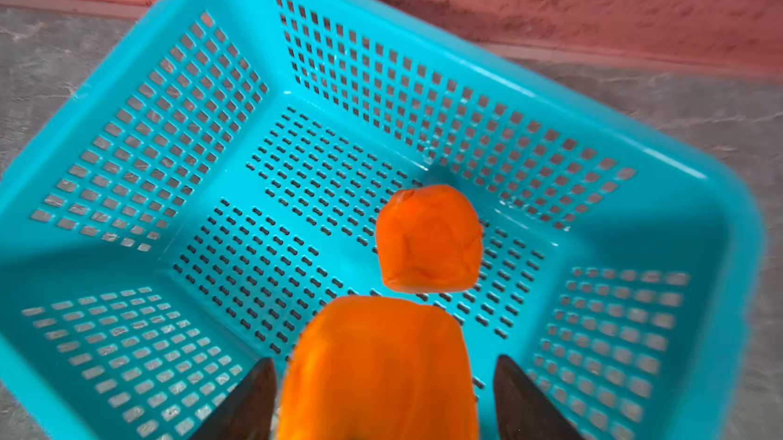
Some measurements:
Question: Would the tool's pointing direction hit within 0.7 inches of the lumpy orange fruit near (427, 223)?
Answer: no

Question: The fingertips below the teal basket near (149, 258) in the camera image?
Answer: Yes.

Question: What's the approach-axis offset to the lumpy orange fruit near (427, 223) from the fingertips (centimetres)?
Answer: 10 centimetres ahead.

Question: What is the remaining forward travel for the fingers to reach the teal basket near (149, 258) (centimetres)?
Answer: Estimated 15 centimetres.

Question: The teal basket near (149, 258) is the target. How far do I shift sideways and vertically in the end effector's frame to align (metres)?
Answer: Go 0.19 metres left and 0.07 metres down.

